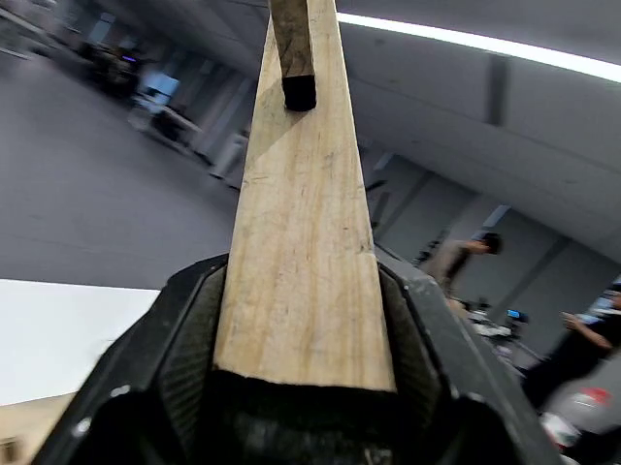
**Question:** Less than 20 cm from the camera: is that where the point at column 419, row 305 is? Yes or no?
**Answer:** Yes

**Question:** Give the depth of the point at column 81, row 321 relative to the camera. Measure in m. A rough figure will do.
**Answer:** 0.36 m

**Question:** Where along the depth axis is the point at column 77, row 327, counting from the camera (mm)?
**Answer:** 352 mm

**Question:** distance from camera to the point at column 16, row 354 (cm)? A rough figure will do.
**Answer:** 28 cm

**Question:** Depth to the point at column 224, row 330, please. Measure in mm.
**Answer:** 70 mm

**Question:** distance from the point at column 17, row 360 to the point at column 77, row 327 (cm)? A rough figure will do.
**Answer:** 8 cm

